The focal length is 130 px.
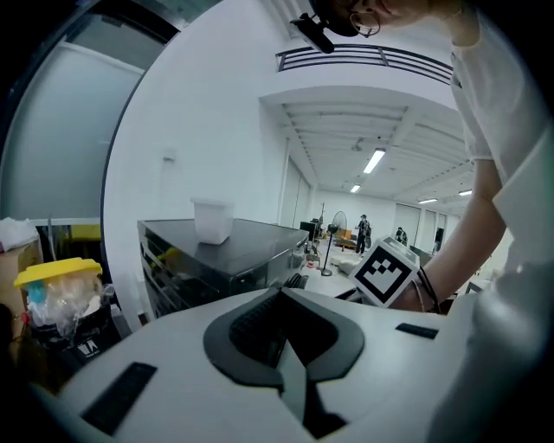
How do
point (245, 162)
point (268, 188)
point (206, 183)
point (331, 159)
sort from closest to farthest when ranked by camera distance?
point (206, 183), point (245, 162), point (268, 188), point (331, 159)

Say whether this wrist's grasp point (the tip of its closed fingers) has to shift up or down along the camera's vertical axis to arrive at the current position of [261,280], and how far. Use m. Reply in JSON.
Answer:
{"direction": "down", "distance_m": 0.045}

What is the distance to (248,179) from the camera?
5.029 feet

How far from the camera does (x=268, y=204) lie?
7.089 ft

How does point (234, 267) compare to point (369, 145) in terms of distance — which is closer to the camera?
point (234, 267)

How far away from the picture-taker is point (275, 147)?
2.00 meters

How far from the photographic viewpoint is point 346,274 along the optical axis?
279.5 cm

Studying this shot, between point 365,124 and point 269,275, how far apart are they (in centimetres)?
275.2

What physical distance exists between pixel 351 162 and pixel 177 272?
4196mm

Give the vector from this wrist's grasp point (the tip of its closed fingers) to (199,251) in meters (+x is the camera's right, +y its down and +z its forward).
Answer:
(-0.152, -0.002, 0.109)

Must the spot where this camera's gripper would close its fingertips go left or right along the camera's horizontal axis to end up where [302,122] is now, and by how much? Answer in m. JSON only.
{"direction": "right", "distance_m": 0.471}

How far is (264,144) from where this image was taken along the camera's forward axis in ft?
5.56

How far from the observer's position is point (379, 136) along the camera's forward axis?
5.920ft

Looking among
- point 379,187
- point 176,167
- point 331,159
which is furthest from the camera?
point 379,187

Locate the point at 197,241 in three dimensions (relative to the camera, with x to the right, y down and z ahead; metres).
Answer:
(-0.179, 0.041, 0.267)

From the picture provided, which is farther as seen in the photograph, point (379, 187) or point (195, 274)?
point (379, 187)

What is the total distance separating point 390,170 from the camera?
9.517ft

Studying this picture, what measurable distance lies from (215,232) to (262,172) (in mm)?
1732

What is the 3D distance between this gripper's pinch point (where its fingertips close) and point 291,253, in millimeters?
232

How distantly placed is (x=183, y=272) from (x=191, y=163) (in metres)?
0.99

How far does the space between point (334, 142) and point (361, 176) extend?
228.1 centimetres

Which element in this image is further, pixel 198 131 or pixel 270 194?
pixel 270 194

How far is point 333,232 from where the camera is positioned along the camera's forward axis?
2624mm

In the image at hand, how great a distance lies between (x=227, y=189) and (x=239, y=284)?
1.26m

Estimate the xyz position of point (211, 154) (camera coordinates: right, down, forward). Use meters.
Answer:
(-0.571, -0.610, 0.995)

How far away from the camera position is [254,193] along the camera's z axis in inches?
68.05

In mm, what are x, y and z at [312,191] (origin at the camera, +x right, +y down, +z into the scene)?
(1519, -1393, 5428)
